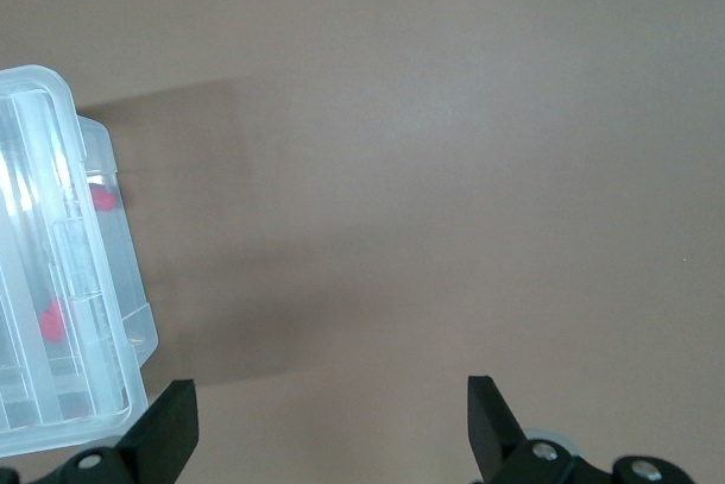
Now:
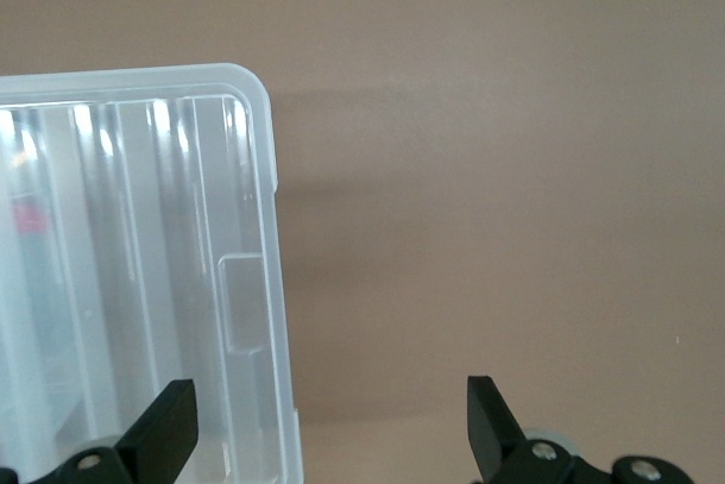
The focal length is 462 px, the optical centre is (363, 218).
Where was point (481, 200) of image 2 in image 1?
[484, 145]
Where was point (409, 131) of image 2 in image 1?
[412, 90]
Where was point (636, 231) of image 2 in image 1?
[632, 159]
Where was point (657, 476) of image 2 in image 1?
on the gripper
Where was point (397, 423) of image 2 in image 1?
[431, 360]
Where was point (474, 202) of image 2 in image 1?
[478, 148]
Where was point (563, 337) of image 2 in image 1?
[576, 265]
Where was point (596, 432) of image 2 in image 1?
[619, 354]
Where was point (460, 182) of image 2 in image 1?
[463, 131]
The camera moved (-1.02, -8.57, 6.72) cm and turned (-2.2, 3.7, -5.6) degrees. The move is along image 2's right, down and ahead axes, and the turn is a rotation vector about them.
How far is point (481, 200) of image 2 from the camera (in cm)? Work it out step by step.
Match in image 1: (484, 145)
Lens distortion: small
Corrected for the turn = (484, 145) rotated by (2.2, -3.7, 5.6) degrees = (461, 139)
Shift in y = 139 - 200 = -61 px
Pixels from centre = 139 - 218 = -79 px
Depth = (focal length * move down - pixels from centre * move ahead) / shift = (462 * (-8.57) - (-79) * 6.72) / (-61) = (-3959.34 - (-530.88)) / (-61) = -3428.46 / (-61) = 56.2 cm
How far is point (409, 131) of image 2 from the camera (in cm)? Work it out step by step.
Match in image 1: (412, 90)
Lens distortion: small
Corrected for the turn = (412, 90) rotated by (2.2, -3.7, 5.6) degrees = (396, 75)
Shift in y = 75 - 131 = -56 px
Pixels from centre = 75 - 218 = -143 px
Depth = (focal length * move down - pixels from centre * move ahead) / shift = (462 * (-8.57) - (-143) * 6.72) / (-56) = (-3959.34 - (-960.96)) / (-56) = -2998.38 / (-56) = 53.5 cm
